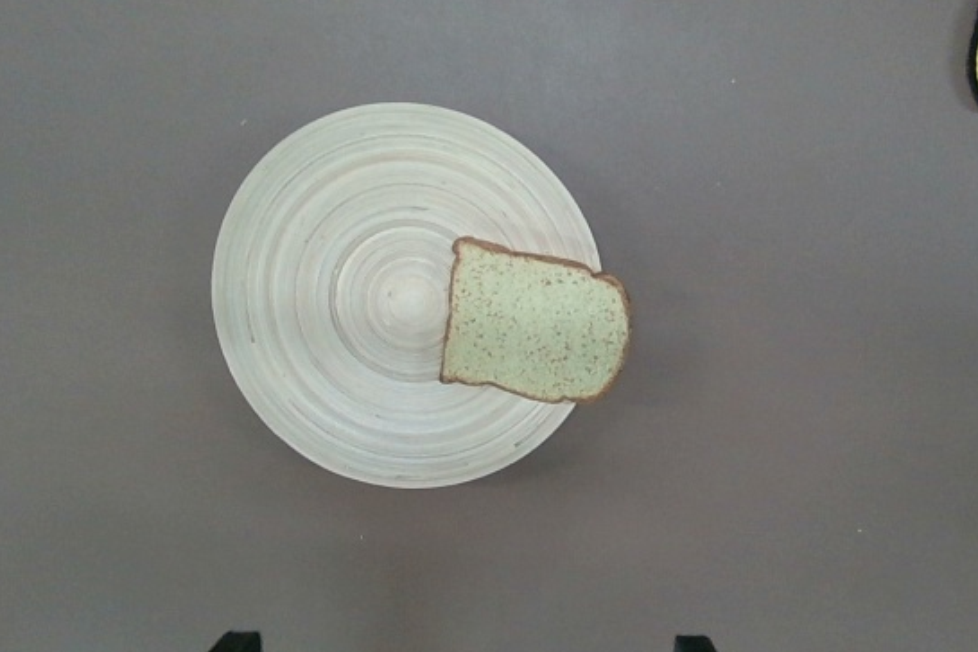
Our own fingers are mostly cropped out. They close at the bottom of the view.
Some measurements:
Tell me which way, left or right, the TCP should go for the plate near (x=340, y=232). -> Left.
Tell me which way, left or right, the TCP should go for the bread near (x=539, y=322). -> Right.
How far ahead of the fingertips is the plate, measured along the gripper's pointing direction? I need it in cm. -> 38.6 cm along the approach axis.
Along the gripper's pointing direction, how far is the fingertip plane from the bread near (x=539, y=322)? I need it in cm. -> 37.2 cm more.
